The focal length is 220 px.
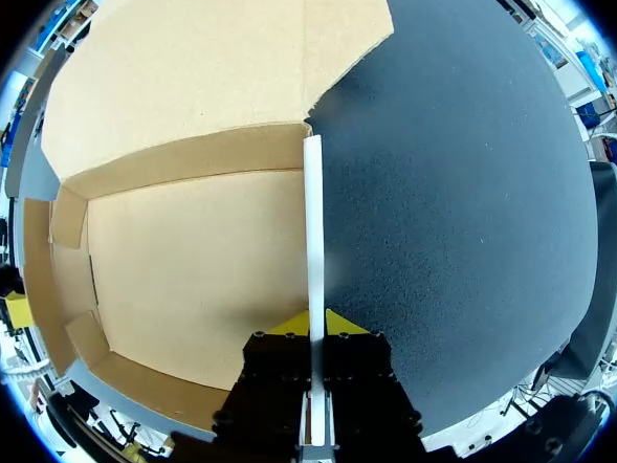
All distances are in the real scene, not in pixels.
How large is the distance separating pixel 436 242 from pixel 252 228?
0.100 meters

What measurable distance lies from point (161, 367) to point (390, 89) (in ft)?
0.823

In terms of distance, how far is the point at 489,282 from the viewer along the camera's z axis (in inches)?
4.15

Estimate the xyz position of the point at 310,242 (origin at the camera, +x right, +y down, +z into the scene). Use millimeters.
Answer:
(1, 4, 73)

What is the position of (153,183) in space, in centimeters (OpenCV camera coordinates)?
(-10.1, -3.1, 11.6)

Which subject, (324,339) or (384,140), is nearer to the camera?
(324,339)

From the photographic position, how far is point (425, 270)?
10.8 cm

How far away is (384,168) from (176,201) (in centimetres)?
12.1

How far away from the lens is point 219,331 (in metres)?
0.114

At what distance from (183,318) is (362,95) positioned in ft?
0.573

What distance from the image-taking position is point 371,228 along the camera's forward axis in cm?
10.9

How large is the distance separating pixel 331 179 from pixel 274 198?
0.031 metres

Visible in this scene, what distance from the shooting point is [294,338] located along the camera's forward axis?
0.075m

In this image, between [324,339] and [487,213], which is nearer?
[324,339]

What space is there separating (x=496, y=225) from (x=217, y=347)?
7.66 inches

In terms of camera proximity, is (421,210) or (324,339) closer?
(324,339)

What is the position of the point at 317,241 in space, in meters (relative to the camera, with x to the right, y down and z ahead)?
(0.003, 0.003, 0.073)

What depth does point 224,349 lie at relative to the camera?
0.114 meters

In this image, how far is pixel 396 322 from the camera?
10.8 centimetres

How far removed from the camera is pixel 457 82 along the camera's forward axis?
0.352ft

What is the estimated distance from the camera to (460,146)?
10.7 centimetres
